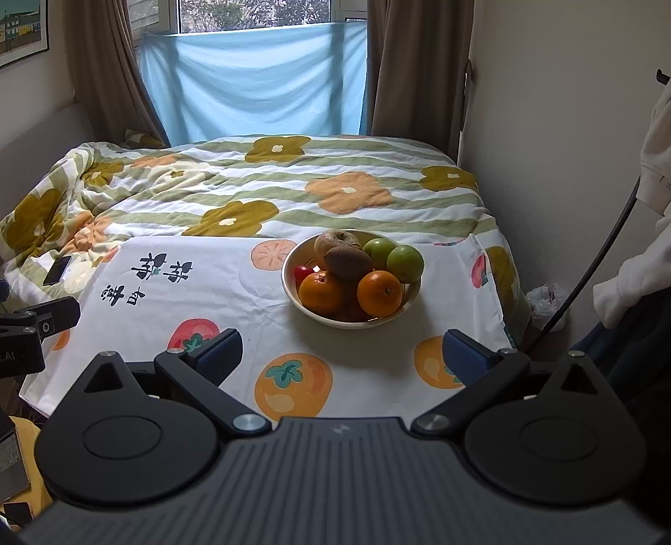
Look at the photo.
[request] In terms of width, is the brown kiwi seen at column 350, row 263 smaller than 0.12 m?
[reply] yes
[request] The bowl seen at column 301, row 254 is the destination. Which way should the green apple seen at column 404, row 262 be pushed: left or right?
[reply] left
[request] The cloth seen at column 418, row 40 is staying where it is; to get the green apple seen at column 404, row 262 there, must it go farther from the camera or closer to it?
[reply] farther
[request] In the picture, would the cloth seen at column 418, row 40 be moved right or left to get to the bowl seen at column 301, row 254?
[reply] left
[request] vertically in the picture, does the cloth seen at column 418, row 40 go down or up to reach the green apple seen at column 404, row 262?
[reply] down
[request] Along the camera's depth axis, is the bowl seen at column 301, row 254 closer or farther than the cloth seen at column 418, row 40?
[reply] closer
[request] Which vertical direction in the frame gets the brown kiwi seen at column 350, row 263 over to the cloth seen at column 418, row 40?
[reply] up
